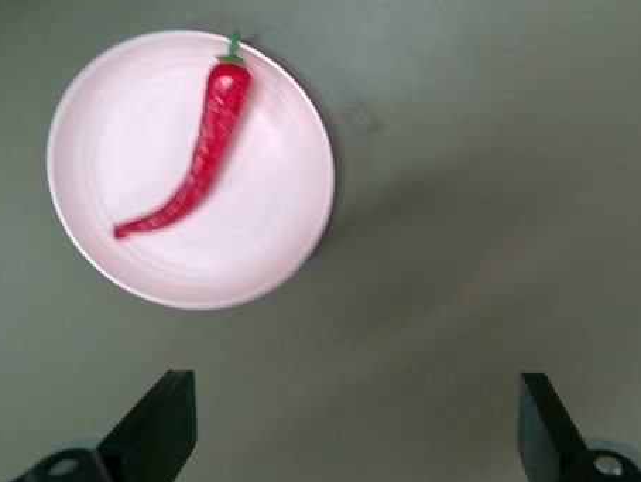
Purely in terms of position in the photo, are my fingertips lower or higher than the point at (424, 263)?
Lower.
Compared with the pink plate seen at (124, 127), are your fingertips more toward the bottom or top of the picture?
Bottom.
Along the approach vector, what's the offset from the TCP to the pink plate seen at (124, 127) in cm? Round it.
24 centimetres.
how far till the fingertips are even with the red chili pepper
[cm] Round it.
21 centimetres.
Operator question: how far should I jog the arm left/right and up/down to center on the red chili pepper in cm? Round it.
10 centimetres left; 11 centimetres up.
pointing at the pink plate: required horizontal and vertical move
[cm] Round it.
19 centimetres left; 8 centimetres up.
